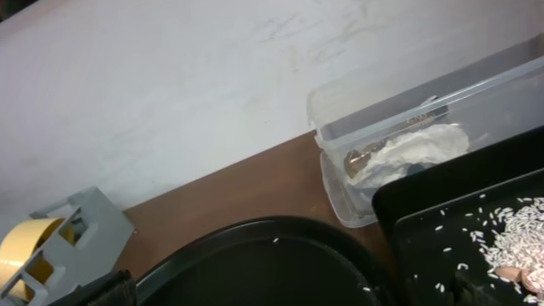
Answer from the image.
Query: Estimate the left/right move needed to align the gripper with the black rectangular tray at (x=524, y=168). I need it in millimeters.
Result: Right: 226 millimeters.
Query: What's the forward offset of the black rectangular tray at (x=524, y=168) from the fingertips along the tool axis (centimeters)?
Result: 21.4 centimeters.
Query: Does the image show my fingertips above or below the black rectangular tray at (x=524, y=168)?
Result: Below.
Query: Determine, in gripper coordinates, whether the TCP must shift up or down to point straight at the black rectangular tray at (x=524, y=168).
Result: Down.
